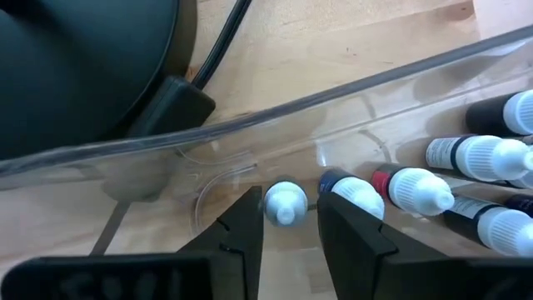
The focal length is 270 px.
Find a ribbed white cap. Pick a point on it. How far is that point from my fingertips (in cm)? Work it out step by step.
Where the fingertips would meet: at (293, 200), depth ≈ 11.0 cm
Ribbed white cap: at (519, 105), depth ≈ 10.6 cm
Ahead = object depth - fingertip depth = 10.6 - 11.0 = -0.4 cm
Right of the fingertips ≈ 8.9 cm
Down from the fingertips ≈ -3.8 cm
Distance = √(ahead² + right² + down²) = √((-0.4)² + 8.9² + (-3.8)²) = 9.7 cm
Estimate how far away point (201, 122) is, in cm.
14.1
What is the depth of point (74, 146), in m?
0.130
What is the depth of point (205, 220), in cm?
15.0
